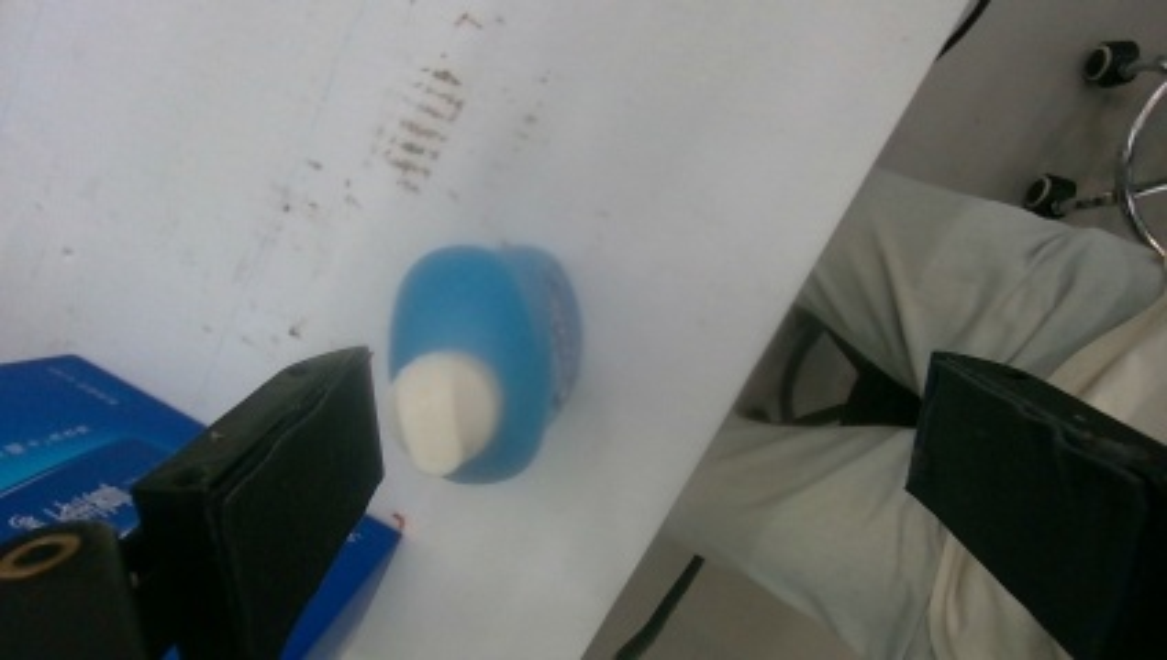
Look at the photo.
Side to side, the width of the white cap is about 3 centimetres.
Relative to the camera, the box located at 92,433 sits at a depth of 33 centimetres.
